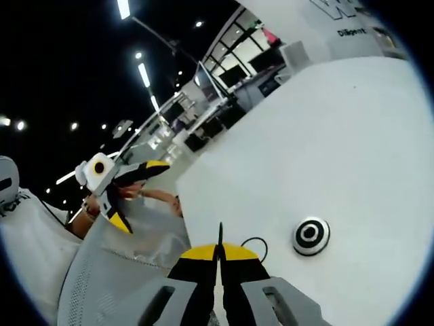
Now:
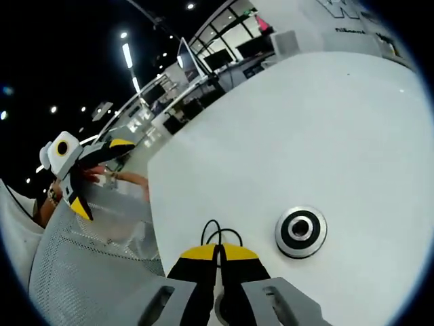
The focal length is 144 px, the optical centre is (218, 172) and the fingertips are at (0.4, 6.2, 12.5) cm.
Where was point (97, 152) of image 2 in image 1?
[133, 172]
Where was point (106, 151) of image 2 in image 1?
[143, 171]
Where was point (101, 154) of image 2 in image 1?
[137, 174]
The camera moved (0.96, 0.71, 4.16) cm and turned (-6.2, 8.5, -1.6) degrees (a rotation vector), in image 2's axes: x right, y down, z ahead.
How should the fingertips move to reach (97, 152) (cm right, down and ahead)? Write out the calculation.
Same point in image 1: (133, 172)
Lens distortion: too large to triangulate
Depth: about 18.0 cm
Right of the camera: about -21.0 cm
Down from the camera: about -3.4 cm
From the fingertips = (right, down, depth) - fingertips = (-21.0, -3.4, 18.0) - (0.4, 6.2, 12.5) = (-21.4, -9.6, 5.5) cm
Would closing now pinch that exact spot? no
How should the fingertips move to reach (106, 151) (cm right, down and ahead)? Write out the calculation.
Same point in image 1: (143, 171)
Lens distortion: too large to triangulate
Depth: about 18.4 cm
Right of the camera: about -18.7 cm
Down from the camera: about -3.5 cm
From the fingertips = (right, down, depth) - fingertips = (-18.7, -3.5, 18.4) - (0.4, 6.2, 12.5) = (-19.1, -9.7, 5.9) cm
Would closing now pinch that exact spot? no
